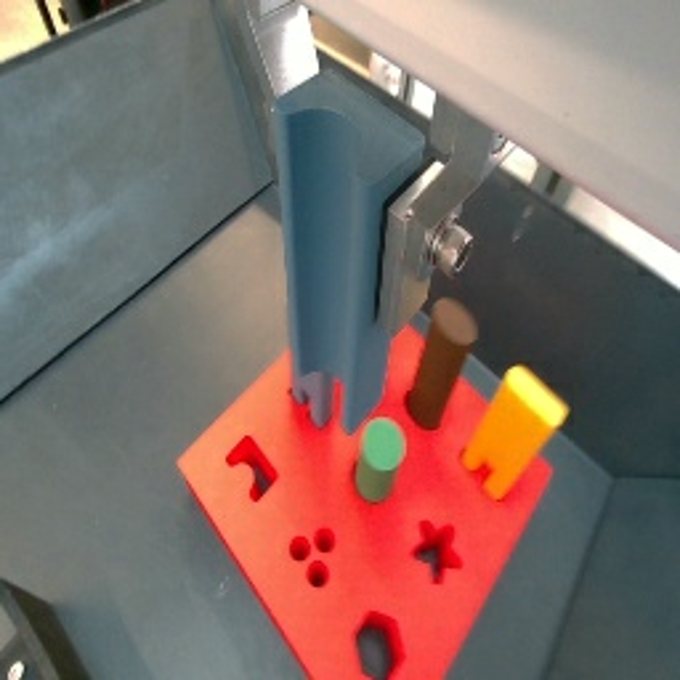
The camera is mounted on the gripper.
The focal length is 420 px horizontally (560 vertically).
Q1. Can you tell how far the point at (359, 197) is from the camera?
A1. Its depth is about 112 millimeters.

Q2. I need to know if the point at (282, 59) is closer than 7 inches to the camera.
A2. yes

